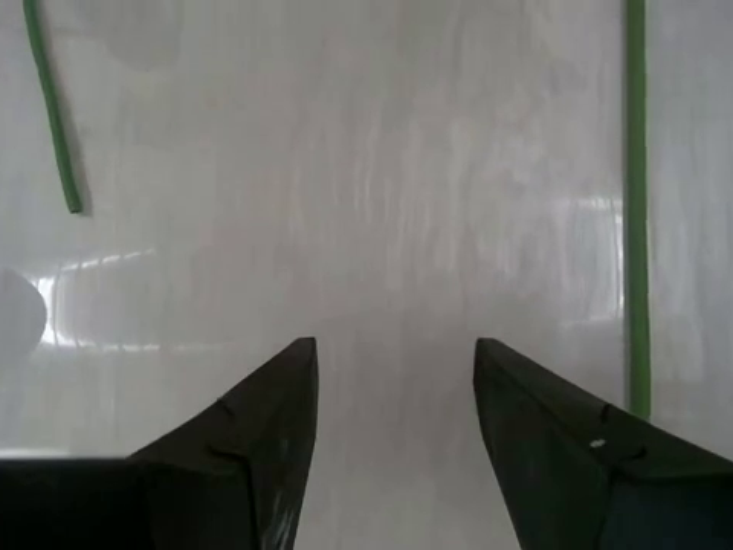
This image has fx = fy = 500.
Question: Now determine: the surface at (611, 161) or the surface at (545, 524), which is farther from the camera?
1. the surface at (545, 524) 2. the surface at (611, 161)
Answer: 2. the surface at (611, 161)

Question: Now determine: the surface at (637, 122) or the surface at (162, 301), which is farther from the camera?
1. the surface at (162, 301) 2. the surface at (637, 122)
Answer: 1. the surface at (162, 301)

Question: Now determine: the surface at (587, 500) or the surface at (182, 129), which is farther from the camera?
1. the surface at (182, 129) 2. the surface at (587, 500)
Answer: 1. the surface at (182, 129)

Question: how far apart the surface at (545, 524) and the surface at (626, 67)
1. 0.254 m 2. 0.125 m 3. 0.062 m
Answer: 2. 0.125 m

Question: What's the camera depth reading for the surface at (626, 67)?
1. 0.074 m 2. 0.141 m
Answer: 2. 0.141 m

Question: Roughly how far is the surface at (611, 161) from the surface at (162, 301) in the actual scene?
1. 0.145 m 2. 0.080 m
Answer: 1. 0.145 m

